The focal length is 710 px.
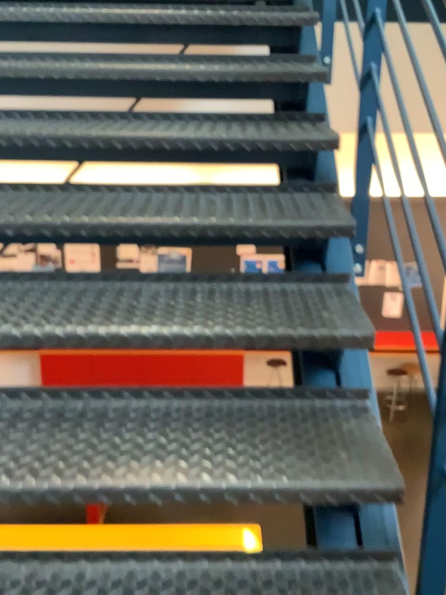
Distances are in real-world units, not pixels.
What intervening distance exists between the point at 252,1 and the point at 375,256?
149 cm

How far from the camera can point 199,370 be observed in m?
1.64

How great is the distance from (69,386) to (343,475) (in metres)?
0.60

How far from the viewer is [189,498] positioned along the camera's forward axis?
1233mm

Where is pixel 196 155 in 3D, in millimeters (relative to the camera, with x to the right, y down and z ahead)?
(-78, -416, 2056)

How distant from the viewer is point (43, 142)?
2.06 metres

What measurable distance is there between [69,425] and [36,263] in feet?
1.67

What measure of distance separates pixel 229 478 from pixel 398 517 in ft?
1.07

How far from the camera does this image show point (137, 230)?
174 cm

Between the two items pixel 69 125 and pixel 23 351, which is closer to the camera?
pixel 23 351

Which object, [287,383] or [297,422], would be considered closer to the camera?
[297,422]

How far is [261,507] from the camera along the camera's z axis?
1245 millimetres

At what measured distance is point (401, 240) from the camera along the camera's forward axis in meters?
1.54

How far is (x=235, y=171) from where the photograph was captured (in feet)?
6.59

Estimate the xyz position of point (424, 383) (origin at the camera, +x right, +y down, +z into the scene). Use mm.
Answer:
(367, 157, 1283)

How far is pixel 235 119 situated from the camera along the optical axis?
219 cm

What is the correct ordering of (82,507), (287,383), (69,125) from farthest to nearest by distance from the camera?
(69,125), (287,383), (82,507)

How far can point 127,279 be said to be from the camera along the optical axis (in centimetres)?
170

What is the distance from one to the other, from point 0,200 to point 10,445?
0.70 meters

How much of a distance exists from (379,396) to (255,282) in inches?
17.9

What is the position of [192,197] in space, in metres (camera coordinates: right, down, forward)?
(-0.08, -0.26, 1.86)

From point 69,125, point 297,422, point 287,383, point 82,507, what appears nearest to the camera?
point 82,507
